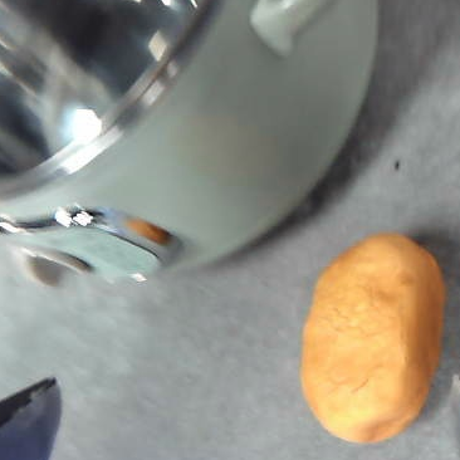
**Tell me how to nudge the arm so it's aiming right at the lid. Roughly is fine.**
0.15 m left and 0.04 m up, roughly.

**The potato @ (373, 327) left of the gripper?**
no

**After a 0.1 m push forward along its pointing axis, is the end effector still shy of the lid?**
yes

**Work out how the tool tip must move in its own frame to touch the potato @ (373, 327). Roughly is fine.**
It's 0.04 m right, 0.03 m down and 0.10 m forward in the gripper's frame.

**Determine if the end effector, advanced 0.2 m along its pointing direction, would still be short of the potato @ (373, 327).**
no

